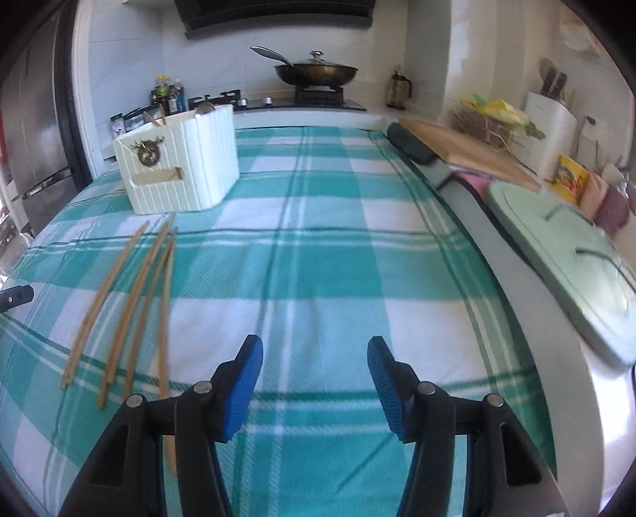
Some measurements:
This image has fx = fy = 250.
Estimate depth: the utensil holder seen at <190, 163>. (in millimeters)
236 mm.
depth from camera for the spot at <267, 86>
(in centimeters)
92.1 cm.
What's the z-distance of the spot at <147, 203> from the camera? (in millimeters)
272 mm.
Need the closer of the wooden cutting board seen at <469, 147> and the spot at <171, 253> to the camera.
The spot at <171, 253>.
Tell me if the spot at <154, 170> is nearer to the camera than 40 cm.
Yes.
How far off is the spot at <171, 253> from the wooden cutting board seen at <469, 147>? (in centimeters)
48.5 cm.
